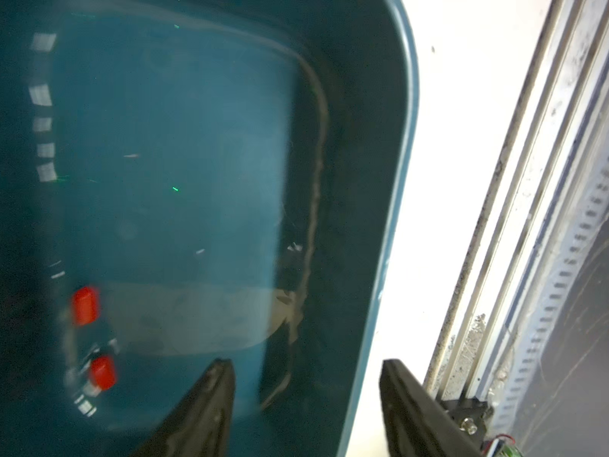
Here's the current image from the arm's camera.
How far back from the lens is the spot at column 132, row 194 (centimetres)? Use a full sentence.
From where the picture was taken, the spot at column 132, row 194 is about 13.1 centimetres away.
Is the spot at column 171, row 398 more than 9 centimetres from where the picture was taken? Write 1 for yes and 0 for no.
1
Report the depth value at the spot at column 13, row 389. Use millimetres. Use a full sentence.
In this image, the depth of the spot at column 13, row 389 is roughly 135 millimetres.
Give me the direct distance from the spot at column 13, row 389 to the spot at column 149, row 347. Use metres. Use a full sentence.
The distance from the spot at column 13, row 389 to the spot at column 149, row 347 is 0.064 metres.
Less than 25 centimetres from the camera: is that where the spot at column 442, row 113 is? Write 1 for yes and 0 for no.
1
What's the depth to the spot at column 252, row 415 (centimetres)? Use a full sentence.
In this image, the depth of the spot at column 252, row 415 is roughly 17.9 centimetres.
